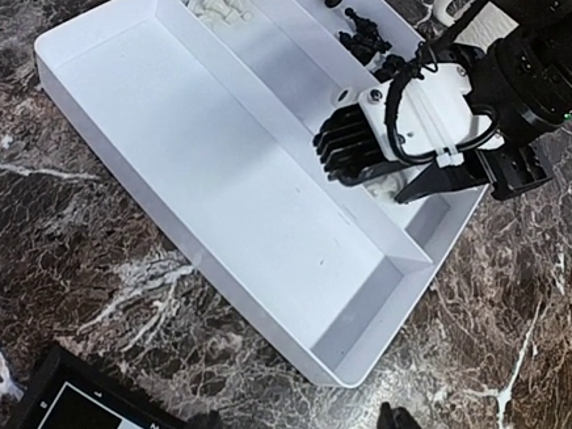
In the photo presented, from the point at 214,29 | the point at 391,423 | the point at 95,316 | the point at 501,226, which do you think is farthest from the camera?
the point at 501,226

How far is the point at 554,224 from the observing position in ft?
1.294

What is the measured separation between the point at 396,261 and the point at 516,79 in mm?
144

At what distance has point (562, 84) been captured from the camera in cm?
18.7

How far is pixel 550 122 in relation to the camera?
207 mm

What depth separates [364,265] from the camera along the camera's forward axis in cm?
29.0

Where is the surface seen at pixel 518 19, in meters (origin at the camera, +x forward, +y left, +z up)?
(0.170, -0.105, 0.086)

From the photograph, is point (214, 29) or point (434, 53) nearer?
point (434, 53)

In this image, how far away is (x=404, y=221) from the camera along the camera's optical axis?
31.7 centimetres

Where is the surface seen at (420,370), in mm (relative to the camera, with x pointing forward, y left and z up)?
(282, -90, -105)

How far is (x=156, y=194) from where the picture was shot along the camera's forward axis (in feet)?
0.716

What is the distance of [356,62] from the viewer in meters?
0.314

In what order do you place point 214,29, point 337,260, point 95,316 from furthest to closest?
point 214,29
point 337,260
point 95,316

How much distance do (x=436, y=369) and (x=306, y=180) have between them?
158 millimetres

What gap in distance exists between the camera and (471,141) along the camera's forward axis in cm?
22.1

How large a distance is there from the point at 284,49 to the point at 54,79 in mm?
177

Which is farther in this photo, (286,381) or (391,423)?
(286,381)

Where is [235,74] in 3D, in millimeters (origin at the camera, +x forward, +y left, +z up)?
(283, 33, 91)

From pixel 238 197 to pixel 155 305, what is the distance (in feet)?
0.271

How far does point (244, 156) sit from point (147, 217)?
7.4 centimetres

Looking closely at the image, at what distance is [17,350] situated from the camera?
19.7 cm

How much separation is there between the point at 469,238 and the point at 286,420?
0.203 meters

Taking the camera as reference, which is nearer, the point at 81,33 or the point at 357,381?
the point at 357,381
